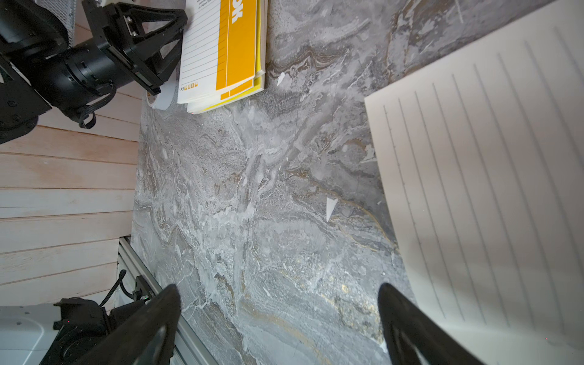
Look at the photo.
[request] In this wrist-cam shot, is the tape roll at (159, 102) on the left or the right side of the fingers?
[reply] left
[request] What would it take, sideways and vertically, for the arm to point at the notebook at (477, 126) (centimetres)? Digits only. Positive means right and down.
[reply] 11.0, -6.2
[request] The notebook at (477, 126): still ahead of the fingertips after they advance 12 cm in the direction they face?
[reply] No.
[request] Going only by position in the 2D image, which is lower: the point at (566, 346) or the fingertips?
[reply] The point at (566, 346).
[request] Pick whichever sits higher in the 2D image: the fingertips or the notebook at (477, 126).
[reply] The notebook at (477, 126).
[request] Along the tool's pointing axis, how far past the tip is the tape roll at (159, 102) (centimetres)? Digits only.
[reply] 34.9
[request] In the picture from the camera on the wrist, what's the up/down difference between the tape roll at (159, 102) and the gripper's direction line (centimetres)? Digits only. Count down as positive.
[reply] -3.8
